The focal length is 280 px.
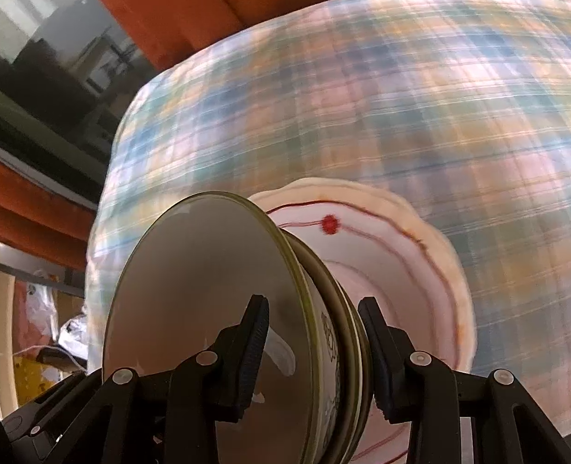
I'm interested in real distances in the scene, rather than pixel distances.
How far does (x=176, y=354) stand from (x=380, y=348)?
10.8cm

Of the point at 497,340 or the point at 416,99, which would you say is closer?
the point at 497,340

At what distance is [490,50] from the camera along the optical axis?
21.9 centimetres

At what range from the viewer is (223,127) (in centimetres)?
31.1

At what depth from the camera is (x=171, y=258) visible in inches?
5.05

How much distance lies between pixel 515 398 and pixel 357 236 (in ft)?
0.416

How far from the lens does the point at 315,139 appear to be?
257 millimetres

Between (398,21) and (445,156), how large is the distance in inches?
9.07

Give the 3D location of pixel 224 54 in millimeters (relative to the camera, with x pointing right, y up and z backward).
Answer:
(-100, 274, -374)

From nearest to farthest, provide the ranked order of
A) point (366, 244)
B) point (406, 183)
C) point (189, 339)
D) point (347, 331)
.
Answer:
point (347, 331) → point (189, 339) → point (366, 244) → point (406, 183)

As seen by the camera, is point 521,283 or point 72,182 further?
point 72,182

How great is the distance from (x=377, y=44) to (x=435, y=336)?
32.2cm

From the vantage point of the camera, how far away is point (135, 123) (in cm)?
40.6

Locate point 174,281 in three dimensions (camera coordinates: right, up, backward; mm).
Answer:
(-55, -24, -132)

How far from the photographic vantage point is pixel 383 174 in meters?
0.222

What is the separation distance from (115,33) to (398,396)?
2635mm

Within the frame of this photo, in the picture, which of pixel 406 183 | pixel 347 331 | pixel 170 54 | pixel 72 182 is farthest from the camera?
pixel 72 182

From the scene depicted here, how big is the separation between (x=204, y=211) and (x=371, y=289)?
0.108 m

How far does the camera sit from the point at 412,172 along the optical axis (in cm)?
21.3

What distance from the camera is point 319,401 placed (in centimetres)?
6.2

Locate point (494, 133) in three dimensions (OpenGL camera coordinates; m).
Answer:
(0.186, 0.091, -0.194)

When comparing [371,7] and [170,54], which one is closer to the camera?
[371,7]

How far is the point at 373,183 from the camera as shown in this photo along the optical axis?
222 mm
